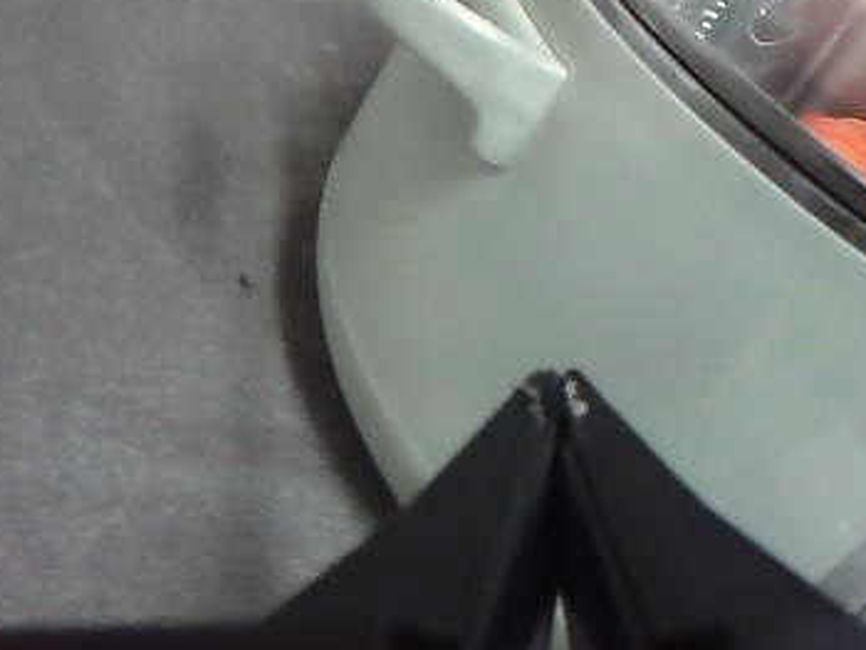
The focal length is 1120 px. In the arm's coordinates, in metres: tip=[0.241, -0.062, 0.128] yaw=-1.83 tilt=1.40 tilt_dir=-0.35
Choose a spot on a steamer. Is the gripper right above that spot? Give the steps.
Steamer: pixel (587, 282)
Going straight down, the gripper lands: below the picture
Error right in the picture ≈ 0.018 m
Error up in the picture ≈ 0.065 m
Picture right, in the arm's axes = (cos(yaw), sin(yaw)) = (cos(-1.83), sin(-1.83)) = (-0.256, -0.967)
Picture up, in the arm's axes = (-sin(yaw), cos(yaw)) = (0.967, -0.256)
Move = error right × picture right + error up × picture up = 0.018 × (-0.256, -0.967) + 0.065 × (0.967, -0.256) = (0.058, -0.034) m
Goal = tip + move = (0.241, -0.062) + (0.058, -0.034) = (0.299, -0.096) m
Distance to move = √(0.058² + (-0.034)²) = 0.067 m
Lined up (within 0.02 m)? 0.067 ≥ 0.02, so no
